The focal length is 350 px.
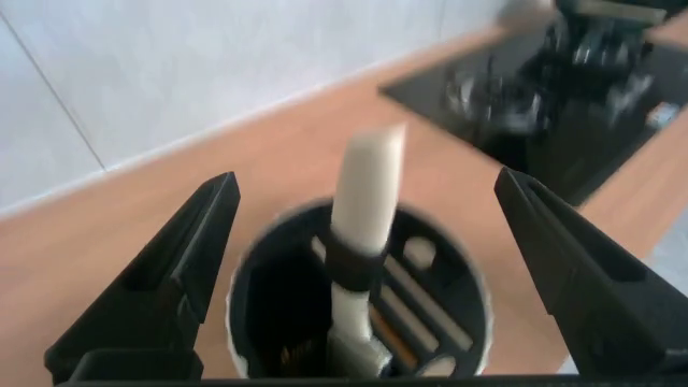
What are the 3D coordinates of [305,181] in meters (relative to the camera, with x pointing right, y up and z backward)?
(-0.055, 0.025, -0.535)

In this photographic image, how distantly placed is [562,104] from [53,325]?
812mm

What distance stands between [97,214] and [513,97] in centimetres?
71.4

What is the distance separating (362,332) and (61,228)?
0.489 m

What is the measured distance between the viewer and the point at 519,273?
0.417m

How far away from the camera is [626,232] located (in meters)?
0.448

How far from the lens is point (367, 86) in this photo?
739 mm

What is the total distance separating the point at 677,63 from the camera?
0.727 metres

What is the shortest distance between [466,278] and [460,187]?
0.353 meters

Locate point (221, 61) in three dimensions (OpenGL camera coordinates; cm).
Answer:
(-19.6, 22.1, -57.0)

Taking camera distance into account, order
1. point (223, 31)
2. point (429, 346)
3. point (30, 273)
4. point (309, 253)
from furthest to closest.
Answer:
point (223, 31), point (30, 273), point (309, 253), point (429, 346)

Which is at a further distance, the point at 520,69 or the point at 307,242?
the point at 520,69

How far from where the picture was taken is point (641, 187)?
19.60 inches

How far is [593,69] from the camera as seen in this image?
716mm

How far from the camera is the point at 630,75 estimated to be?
2.258 feet

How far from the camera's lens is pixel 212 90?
0.590 meters

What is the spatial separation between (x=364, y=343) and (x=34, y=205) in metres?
0.559

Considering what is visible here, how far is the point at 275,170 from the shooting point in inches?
21.69

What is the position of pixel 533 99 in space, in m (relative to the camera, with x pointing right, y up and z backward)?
(0.356, 0.182, -0.646)

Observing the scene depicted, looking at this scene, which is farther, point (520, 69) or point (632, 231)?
point (520, 69)

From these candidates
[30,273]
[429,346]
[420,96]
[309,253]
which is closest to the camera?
[429,346]

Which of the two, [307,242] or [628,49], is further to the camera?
[628,49]

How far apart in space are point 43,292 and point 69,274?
2.9cm
